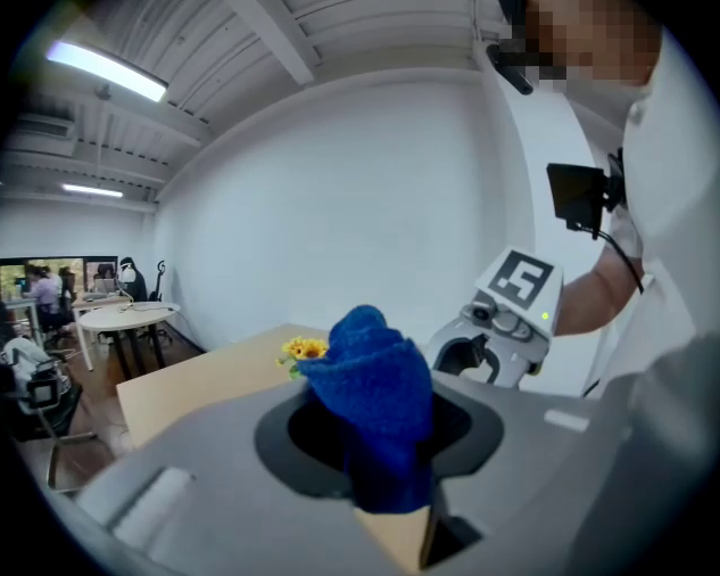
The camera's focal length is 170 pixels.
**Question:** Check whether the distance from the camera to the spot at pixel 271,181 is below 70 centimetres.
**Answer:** no

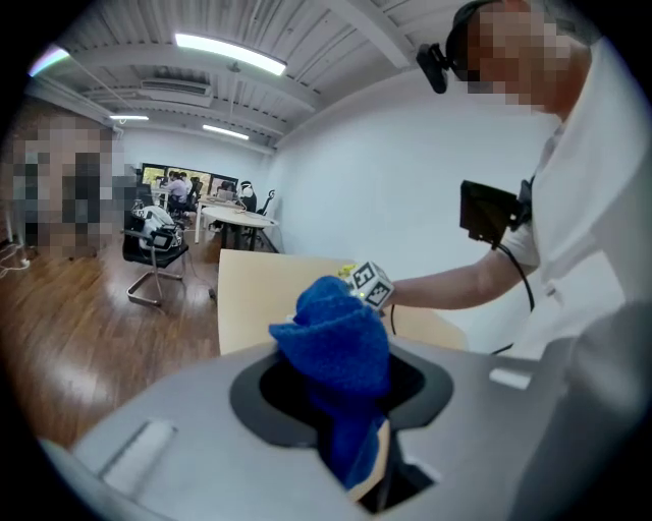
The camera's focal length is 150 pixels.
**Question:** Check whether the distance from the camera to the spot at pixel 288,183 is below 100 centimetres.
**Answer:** no

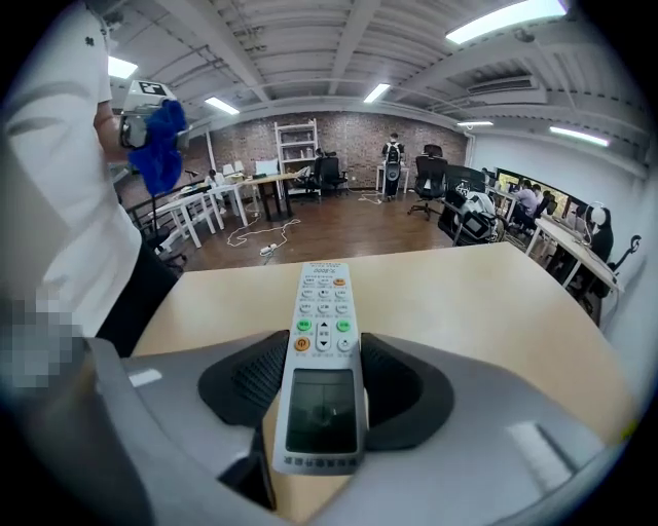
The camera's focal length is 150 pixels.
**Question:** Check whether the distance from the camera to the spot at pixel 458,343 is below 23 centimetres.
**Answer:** yes

